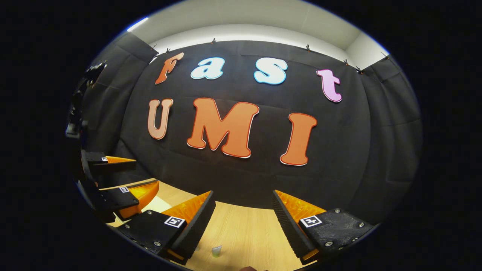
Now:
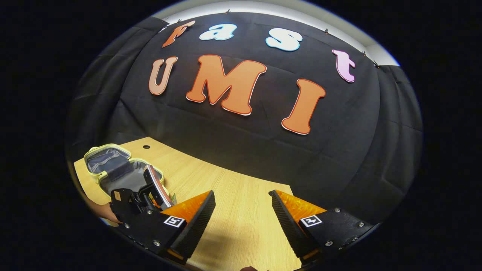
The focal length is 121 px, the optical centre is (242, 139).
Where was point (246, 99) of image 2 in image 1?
[244, 142]
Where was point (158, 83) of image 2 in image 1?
[157, 127]
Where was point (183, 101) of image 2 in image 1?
[185, 147]
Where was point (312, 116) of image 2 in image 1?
[308, 146]
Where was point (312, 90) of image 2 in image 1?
[304, 122]
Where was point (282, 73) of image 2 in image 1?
[274, 110]
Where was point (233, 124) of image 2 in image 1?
[235, 166]
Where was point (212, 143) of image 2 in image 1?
[218, 184]
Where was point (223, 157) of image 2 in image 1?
[230, 195]
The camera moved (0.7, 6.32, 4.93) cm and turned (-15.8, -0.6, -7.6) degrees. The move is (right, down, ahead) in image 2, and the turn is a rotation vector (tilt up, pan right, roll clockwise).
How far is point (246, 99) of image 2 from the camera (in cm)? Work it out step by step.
In image 1: (244, 142)
Lens distortion: too large to triangulate
Depth by eye ≈ 54.2 cm
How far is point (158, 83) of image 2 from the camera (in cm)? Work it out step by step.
In image 1: (157, 127)
Lens distortion: too large to triangulate
Depth by eye ≈ 57.1 cm
